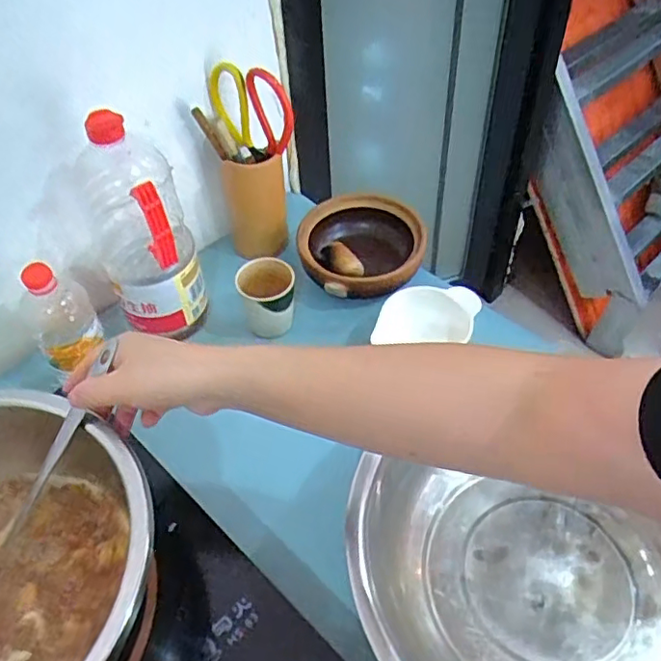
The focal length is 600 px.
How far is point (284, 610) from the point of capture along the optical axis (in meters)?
0.470

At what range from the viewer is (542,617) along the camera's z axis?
0.537 meters

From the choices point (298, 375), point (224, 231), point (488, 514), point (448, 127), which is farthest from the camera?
point (448, 127)

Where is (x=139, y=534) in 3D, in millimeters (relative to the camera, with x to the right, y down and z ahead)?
(-128, 137, 402)

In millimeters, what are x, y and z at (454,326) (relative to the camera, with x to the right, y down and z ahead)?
(148, -5, 718)

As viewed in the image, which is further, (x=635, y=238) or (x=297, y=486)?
(x=635, y=238)

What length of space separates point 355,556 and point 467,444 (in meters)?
0.178

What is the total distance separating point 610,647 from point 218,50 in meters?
0.824

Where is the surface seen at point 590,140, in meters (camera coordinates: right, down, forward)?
(0.714, -0.523, 1.647)

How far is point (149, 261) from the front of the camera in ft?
2.241

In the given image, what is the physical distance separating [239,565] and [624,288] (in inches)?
54.37

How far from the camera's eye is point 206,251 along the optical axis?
848mm

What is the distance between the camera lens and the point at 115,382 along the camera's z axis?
0.424 m

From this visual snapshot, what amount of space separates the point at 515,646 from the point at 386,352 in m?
0.311

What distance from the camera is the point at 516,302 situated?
2002 mm

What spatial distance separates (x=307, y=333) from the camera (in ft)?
2.609

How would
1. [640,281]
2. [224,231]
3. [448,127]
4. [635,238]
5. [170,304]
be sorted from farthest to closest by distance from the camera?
[635,238]
[640,281]
[448,127]
[224,231]
[170,304]

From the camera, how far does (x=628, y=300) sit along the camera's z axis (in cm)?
157.2

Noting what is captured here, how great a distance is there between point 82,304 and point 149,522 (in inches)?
12.70

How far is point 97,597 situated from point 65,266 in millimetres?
412

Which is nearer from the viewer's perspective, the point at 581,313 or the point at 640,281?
the point at 640,281

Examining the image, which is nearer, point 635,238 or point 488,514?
point 488,514

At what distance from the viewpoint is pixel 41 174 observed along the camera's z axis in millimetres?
647
